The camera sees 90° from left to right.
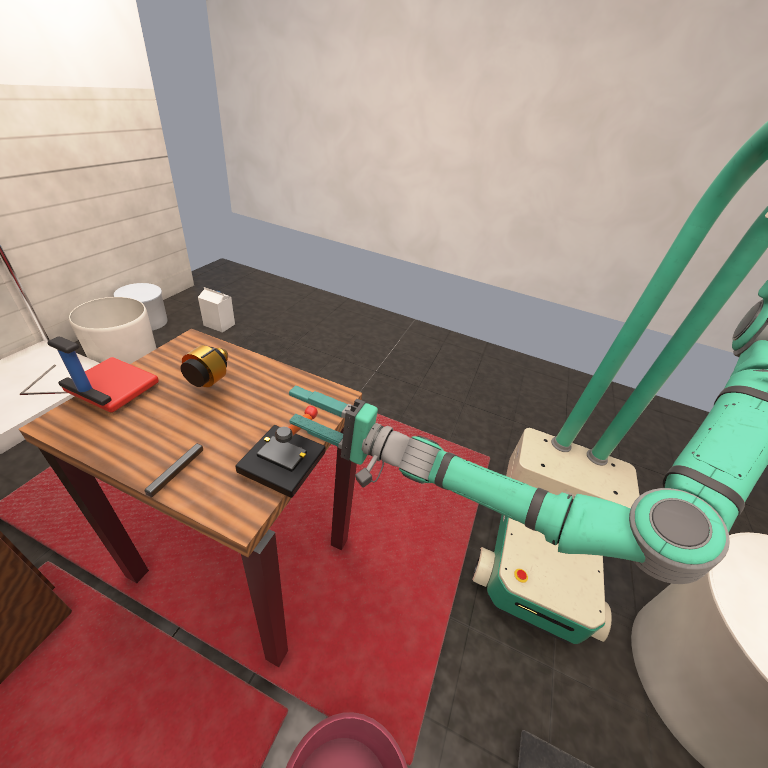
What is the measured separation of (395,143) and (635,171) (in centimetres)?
195.4

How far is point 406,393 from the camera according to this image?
2.339 m

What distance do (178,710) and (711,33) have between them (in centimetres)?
428.4

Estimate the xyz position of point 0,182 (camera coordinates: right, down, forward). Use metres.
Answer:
(-1.778, -0.934, 1.769)

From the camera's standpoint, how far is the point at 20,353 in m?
2.058

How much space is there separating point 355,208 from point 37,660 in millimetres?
3869

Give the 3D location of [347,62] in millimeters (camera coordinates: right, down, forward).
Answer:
(-308, -2712, 3219)

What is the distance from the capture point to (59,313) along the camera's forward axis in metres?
2.194

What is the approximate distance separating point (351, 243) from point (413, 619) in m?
3.665

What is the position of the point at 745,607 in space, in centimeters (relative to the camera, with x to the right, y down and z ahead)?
(100.7, 62.3, 106.3)

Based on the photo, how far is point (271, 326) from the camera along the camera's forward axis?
8.943ft

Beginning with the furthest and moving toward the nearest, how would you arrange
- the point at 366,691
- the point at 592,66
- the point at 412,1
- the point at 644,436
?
the point at 412,1, the point at 592,66, the point at 644,436, the point at 366,691

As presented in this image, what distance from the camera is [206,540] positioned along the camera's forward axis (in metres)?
1.471

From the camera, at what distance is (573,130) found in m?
2.896

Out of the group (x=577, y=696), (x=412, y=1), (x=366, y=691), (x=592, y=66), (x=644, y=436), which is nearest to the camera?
(x=366, y=691)

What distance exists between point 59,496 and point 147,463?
3.665 feet

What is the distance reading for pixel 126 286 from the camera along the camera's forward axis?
248.1 cm

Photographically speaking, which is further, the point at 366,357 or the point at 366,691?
the point at 366,357

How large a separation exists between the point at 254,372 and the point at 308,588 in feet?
2.742

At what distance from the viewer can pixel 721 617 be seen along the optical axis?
104.6 cm

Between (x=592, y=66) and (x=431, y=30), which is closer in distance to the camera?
(x=592, y=66)

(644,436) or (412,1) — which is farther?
(412,1)

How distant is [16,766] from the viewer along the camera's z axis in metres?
0.971
